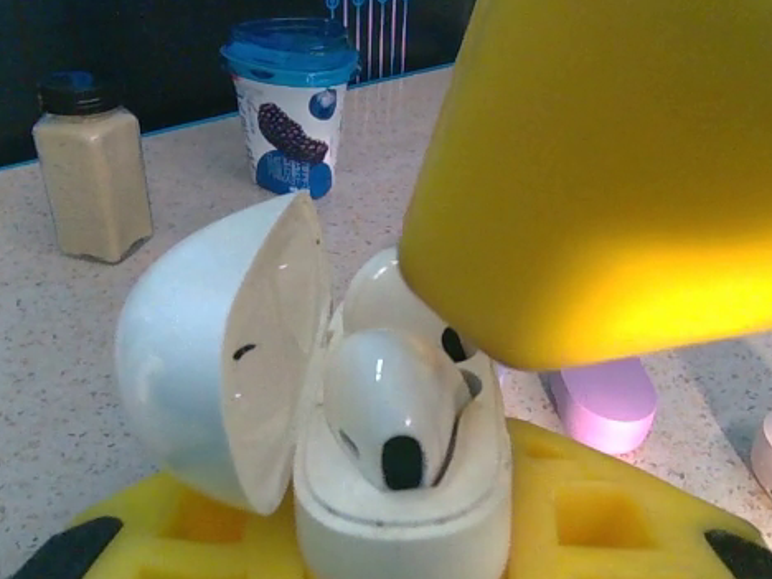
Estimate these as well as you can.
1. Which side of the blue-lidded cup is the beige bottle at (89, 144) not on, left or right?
right
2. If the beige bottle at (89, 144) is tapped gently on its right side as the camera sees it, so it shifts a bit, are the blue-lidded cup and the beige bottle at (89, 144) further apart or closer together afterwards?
further apart
